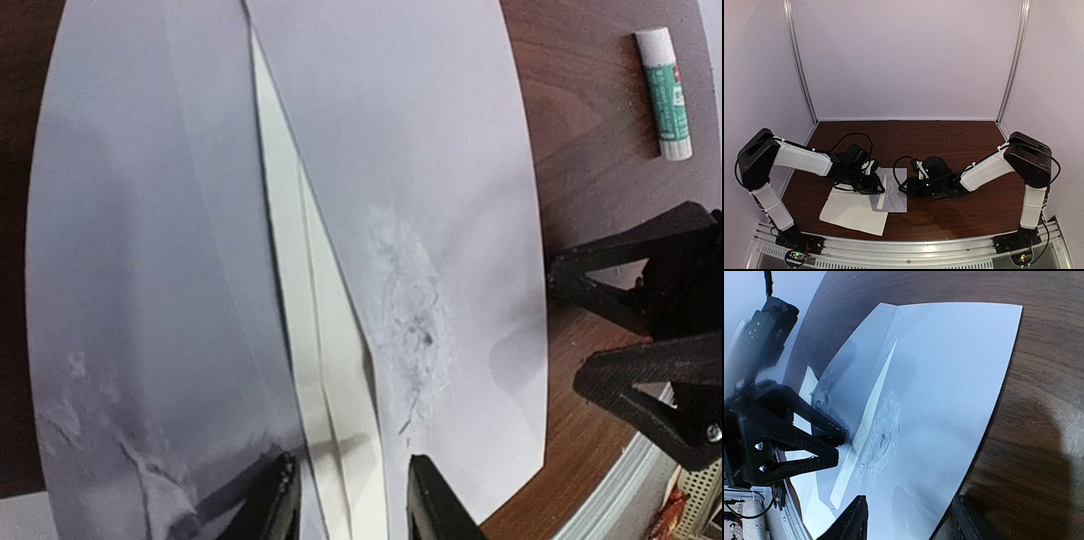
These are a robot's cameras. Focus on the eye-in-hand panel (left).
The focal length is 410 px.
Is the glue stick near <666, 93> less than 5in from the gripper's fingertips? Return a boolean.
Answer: false
